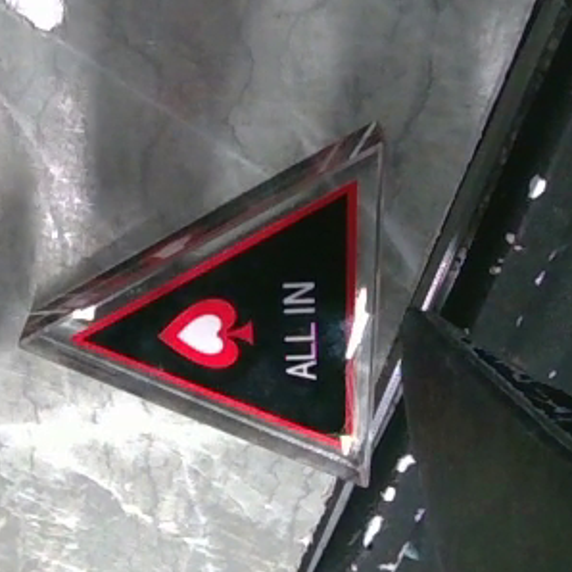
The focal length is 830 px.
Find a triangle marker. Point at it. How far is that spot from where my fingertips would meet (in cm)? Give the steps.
Where the fingertips would meet: at (182, 325), depth ≈ 14.9 cm
Triangle marker: at (221, 327), depth ≈ 14.3 cm
Ahead = object depth − fingertip depth = 14.3 − 14.9 = -0.6 cm
Right of the fingertips ≈ 0.7 cm
Down from the fingertips ≈ 0.0 cm
Total distance = √(ahead² + right² + down²) = √((-0.6)² + 0.7² + 0.0²) = 0.9 cm
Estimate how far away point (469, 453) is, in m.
0.107
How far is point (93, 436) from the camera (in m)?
0.166
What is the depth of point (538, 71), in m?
0.127
